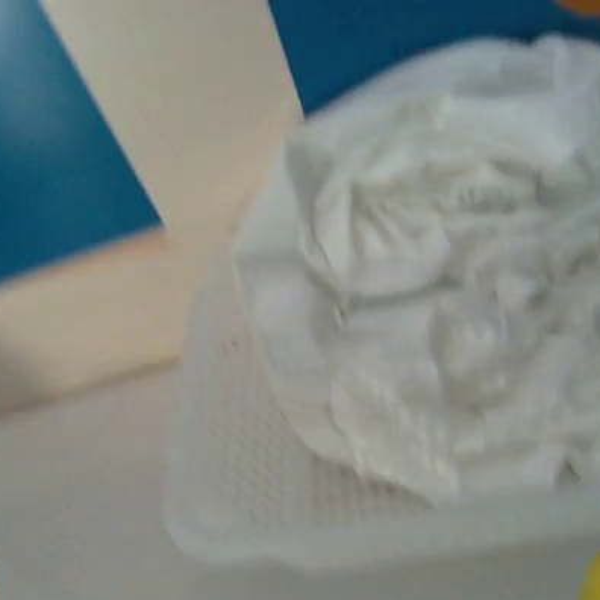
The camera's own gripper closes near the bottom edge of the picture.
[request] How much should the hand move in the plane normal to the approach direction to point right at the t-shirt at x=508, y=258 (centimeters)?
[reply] You'd move 14.1 centimeters right and 3.7 centimeters down.
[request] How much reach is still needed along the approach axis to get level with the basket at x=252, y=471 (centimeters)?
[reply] Around 21.1 centimeters forward.
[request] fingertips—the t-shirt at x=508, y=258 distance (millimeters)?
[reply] My estimate: 330 millimeters.
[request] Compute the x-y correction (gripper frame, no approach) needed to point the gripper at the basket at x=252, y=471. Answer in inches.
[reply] You'd move 0.7 inches left and 5.5 inches down.
